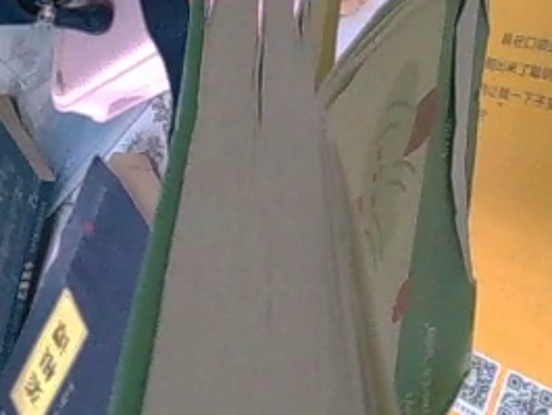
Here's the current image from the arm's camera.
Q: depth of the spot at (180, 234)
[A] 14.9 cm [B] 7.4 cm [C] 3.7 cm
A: [B]
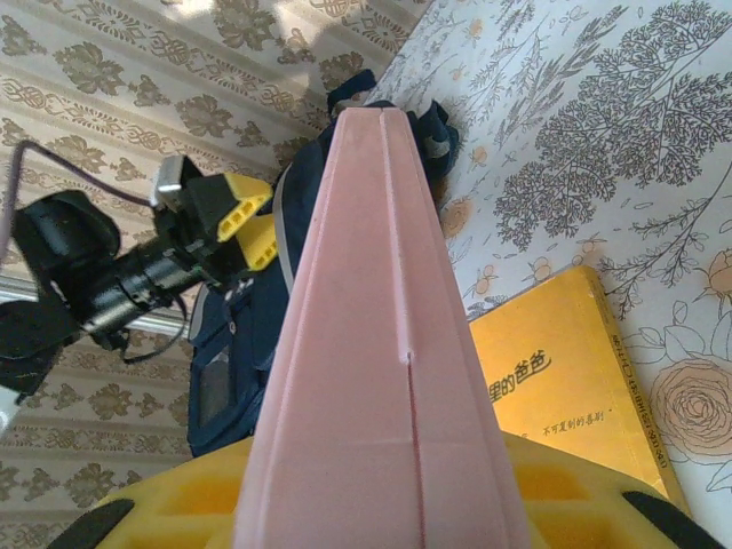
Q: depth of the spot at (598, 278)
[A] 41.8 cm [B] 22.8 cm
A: [B]
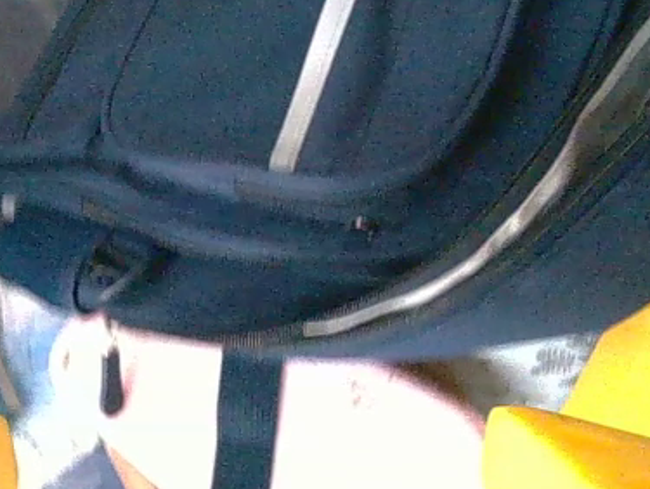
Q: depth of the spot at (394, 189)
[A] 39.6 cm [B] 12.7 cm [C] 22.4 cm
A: [C]
